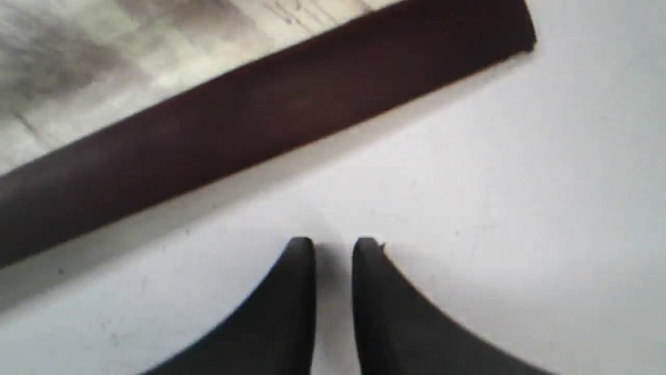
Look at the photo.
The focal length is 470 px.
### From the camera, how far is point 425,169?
13.4 cm

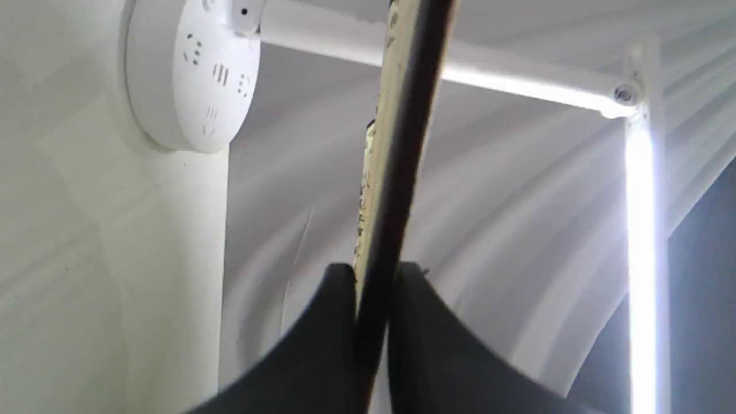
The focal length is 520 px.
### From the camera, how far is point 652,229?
33.2 cm

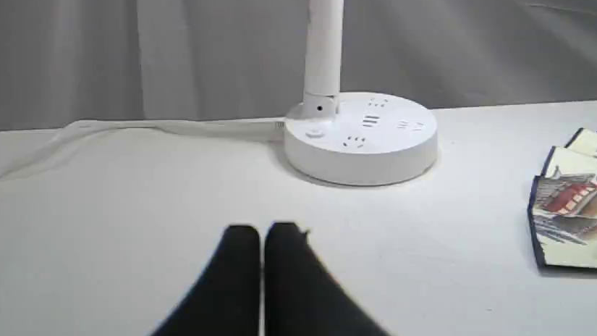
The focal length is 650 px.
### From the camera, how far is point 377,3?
143.5 cm

